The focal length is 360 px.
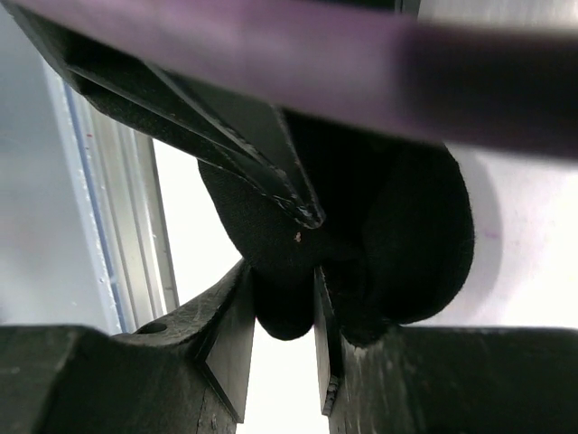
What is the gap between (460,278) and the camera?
0.399 feet

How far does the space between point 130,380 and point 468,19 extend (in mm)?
128

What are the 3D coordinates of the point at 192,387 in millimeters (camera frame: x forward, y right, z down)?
(61, -18, 29)

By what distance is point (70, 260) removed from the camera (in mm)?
326

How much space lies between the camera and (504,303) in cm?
12.9

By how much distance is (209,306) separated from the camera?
0.295ft

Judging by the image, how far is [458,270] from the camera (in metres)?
0.12

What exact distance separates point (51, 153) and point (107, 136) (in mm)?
83

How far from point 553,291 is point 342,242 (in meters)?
0.07

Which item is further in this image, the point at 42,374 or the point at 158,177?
the point at 158,177

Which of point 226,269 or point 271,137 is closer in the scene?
point 271,137

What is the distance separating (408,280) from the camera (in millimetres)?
129

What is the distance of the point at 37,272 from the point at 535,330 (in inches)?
18.75

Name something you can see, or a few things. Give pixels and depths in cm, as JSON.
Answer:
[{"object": "black sock", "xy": [405, 235], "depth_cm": 12.5}]

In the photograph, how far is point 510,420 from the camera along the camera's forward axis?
0.03 m

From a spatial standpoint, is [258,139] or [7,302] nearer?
[258,139]

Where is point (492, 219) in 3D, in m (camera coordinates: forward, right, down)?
(0.123, 0.068, 0.001)

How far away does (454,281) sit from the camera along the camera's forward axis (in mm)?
122
